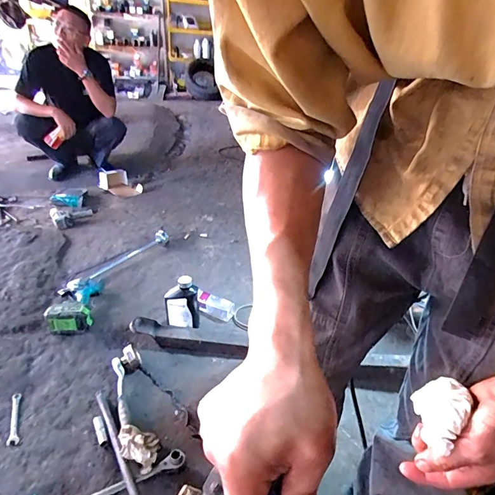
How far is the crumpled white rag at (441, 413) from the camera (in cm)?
40.0
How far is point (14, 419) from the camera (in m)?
0.978
